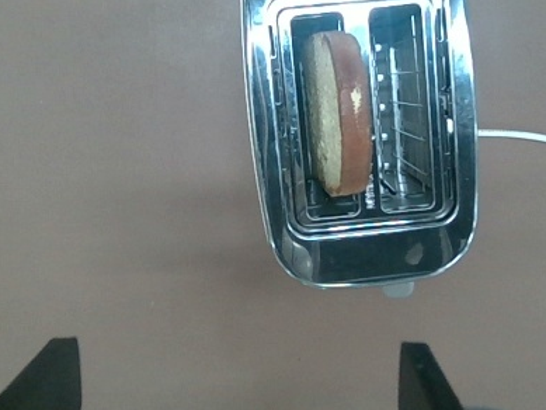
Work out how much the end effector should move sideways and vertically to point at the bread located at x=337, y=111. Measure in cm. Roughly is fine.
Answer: right: 5 cm / up: 7 cm
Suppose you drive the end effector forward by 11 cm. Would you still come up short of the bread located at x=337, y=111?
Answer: yes
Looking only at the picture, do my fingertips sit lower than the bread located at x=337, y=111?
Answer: yes
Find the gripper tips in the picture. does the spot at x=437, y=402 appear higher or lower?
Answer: lower
